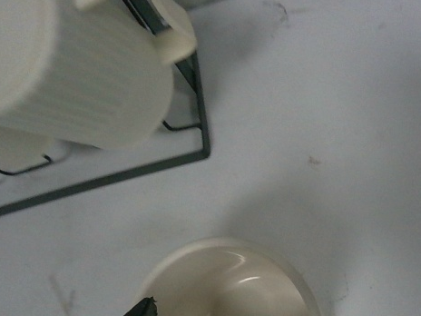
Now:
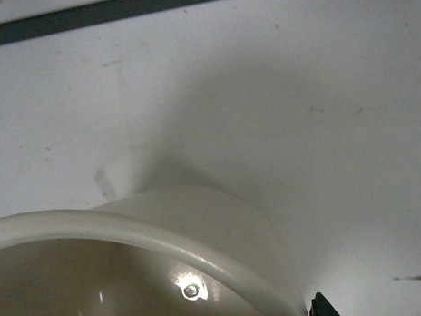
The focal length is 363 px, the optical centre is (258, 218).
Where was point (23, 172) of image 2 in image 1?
[8, 282]
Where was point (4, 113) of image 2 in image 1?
[3, 251]
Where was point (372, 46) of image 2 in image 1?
[184, 202]
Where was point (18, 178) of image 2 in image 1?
[4, 286]
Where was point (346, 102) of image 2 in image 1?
[172, 230]
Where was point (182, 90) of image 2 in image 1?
[94, 231]
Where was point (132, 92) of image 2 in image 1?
[70, 234]
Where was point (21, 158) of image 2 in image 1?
[8, 275]
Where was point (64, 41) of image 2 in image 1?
[40, 212]
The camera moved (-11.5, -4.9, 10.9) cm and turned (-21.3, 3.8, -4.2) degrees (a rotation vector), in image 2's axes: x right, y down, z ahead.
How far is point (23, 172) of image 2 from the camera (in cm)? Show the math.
Match in image 1: (8, 282)
Lens distortion: too large to triangulate
Estimated depth ≈ 16.9 cm
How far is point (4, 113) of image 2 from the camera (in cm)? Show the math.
Match in image 1: (3, 251)
Lens distortion: too large to triangulate
Estimated depth ≈ 16.8 cm
